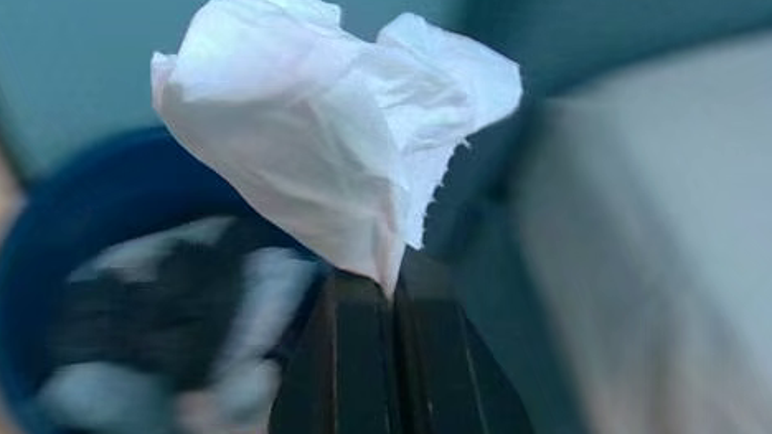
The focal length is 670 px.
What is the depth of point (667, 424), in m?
0.441
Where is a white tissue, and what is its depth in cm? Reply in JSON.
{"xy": [335, 129], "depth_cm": 9.3}
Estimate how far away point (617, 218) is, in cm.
48.1
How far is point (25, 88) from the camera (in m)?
0.533
